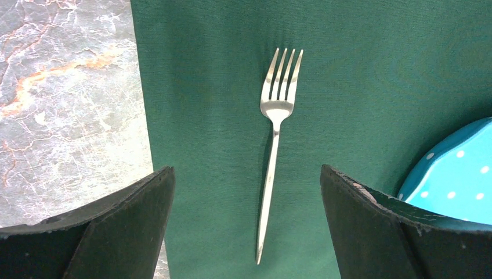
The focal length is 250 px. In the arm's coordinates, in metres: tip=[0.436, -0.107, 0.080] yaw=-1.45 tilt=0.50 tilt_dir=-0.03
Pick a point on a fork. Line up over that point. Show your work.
Fork: pixel (275, 104)
Where the gripper would land: (241, 133)
Offset right in the picture: about 0.028 m
Offset up in the picture: about 0.025 m
Picture right, in the arm's axes = (cos(yaw), sin(yaw)) = (cos(-1.45), sin(-1.45)) = (0.121, -0.993)
Picture up, in the arm's axes = (-sin(yaw), cos(yaw)) = (0.993, 0.121)
Move = offset right * picture right + offset up * picture up = 0.028 * (0.121, -0.993) + 0.025 * (0.993, 0.121) = (0.028, -0.025) m
Goal = tip + move = (0.436, -0.107) + (0.028, -0.025) = (0.464, -0.132) m
Distance to move = sqrt(0.028^2 + (-0.025)^2) = 0.038 m
Already lined up (within 0.02 m)? 0.038 >= 0.02, so no
